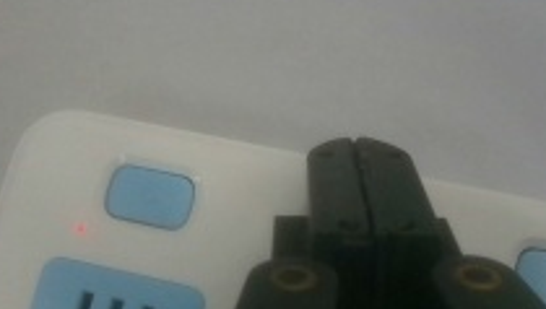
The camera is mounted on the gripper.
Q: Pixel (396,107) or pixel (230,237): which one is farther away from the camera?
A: pixel (396,107)
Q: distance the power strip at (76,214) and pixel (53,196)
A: about 0.007 m
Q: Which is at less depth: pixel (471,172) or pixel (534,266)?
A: pixel (534,266)
